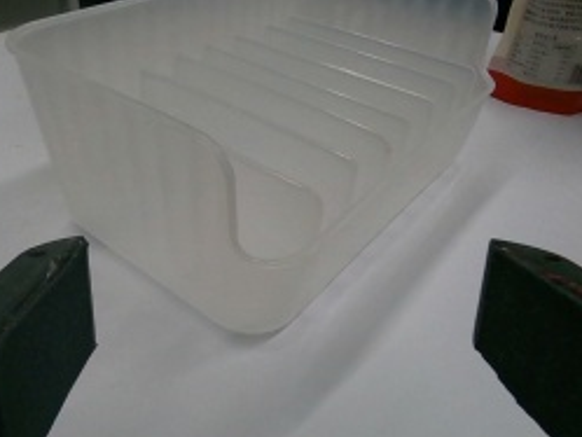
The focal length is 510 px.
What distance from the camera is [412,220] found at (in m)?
0.28

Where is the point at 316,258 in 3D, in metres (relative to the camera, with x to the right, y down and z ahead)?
(0.009, 0.015, 0.190)

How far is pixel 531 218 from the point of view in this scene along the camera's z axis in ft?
0.97

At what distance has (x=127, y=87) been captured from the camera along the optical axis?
0.794ft

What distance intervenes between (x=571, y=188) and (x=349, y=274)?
0.17m

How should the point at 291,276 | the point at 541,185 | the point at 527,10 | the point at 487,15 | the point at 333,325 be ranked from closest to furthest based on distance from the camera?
1. the point at 291,276
2. the point at 333,325
3. the point at 487,15
4. the point at 541,185
5. the point at 527,10

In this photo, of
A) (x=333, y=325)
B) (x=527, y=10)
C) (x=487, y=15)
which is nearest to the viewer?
(x=333, y=325)

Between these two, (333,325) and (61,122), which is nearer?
(61,122)

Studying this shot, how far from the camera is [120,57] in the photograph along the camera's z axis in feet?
0.77

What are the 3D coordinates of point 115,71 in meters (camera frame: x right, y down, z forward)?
(-0.083, -0.069, 0.234)

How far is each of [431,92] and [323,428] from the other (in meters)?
0.20

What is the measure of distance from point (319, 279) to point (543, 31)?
28.3 cm

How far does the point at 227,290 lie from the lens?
7.32 inches

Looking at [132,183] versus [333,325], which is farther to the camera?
[333,325]

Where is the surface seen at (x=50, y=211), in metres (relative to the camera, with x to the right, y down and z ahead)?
(-0.124, -0.004, 0.250)

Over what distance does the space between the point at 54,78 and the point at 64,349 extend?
12.9 cm

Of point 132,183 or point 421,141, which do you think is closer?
point 132,183

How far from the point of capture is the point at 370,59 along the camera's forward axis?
0.31m

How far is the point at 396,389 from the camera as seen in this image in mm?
195

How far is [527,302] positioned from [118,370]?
0.15m

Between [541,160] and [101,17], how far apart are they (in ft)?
0.92

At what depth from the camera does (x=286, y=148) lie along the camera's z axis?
0.23 meters

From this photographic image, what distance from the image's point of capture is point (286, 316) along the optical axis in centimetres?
20.0
